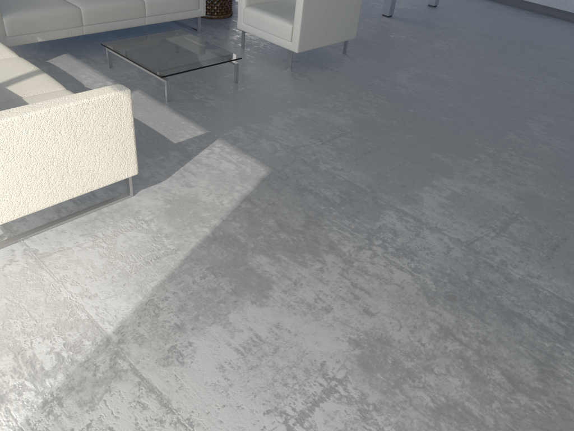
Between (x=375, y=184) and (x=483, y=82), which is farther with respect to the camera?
(x=483, y=82)

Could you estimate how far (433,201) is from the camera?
2779 millimetres

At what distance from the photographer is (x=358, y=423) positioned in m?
1.64

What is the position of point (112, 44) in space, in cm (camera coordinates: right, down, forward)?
(-131, -129, 374)

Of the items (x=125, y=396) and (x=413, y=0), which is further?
(x=413, y=0)

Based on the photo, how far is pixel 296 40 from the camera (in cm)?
403

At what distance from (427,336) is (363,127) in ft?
6.05

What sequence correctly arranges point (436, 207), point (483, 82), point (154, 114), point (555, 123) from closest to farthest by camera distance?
1. point (436, 207)
2. point (154, 114)
3. point (555, 123)
4. point (483, 82)

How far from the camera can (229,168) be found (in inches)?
112

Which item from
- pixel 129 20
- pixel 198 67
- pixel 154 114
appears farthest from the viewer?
pixel 129 20

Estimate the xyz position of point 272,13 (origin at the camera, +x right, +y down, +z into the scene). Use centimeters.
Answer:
(-12, -168, 415)

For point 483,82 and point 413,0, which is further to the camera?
point 413,0

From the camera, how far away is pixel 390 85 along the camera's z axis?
4156mm

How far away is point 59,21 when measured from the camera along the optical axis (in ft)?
12.3

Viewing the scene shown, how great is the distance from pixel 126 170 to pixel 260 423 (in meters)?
1.34

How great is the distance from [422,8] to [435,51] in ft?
5.88

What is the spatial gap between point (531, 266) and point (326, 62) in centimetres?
273

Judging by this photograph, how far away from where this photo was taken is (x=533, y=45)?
5.57 meters

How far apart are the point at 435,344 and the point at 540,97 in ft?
10.5

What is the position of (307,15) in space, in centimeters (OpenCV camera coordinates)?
(16, -159, 396)

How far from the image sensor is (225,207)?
254 cm

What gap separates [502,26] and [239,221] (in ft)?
17.2

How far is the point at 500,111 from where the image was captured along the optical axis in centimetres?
392
